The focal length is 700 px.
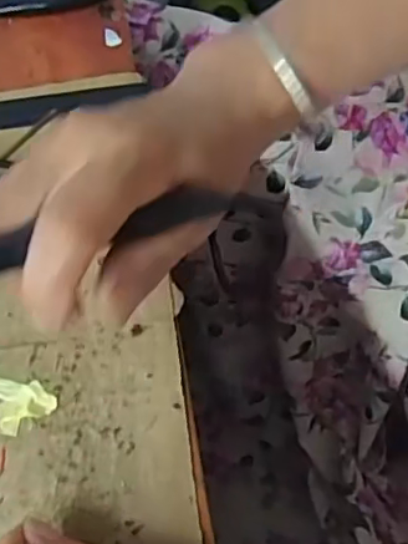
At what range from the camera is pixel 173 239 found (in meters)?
0.243

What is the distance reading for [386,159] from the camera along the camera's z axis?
414 mm

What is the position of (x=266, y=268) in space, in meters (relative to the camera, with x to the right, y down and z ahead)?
(0.046, -0.001, 0.516)

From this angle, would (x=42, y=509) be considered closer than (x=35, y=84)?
Yes

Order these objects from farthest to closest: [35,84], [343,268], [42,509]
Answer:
[343,268] > [35,84] > [42,509]

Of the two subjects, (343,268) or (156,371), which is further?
(343,268)

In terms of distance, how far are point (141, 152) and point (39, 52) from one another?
177 mm

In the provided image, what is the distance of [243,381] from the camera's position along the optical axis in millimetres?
597

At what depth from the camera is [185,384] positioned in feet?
1.074

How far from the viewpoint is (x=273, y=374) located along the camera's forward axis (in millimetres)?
587

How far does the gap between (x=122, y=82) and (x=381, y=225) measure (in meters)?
0.175

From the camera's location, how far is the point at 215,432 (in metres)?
0.645

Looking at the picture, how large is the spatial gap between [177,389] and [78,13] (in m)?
0.207

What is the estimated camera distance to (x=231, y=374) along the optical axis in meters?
0.594

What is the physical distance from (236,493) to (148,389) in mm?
345

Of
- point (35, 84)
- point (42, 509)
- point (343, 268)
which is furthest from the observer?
point (343, 268)

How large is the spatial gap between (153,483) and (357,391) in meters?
0.285

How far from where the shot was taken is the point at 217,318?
0.553 metres

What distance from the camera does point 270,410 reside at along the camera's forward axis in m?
0.607

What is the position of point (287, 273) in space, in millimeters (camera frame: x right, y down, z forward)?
(55, 2, 465)

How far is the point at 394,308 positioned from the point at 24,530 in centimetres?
27.6

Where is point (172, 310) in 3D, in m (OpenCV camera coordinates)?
(-0.015, 0.019, 0.335)
